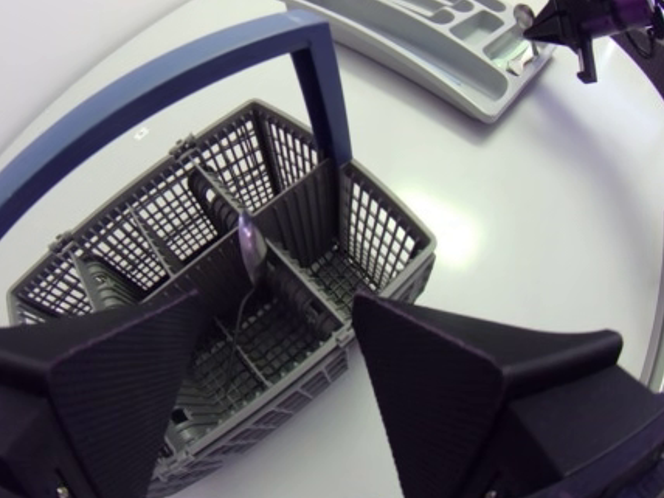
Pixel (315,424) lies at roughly 9.2 in from the camera.
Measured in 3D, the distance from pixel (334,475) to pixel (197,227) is 8.3 in.
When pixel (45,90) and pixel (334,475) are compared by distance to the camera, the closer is pixel (334,475).
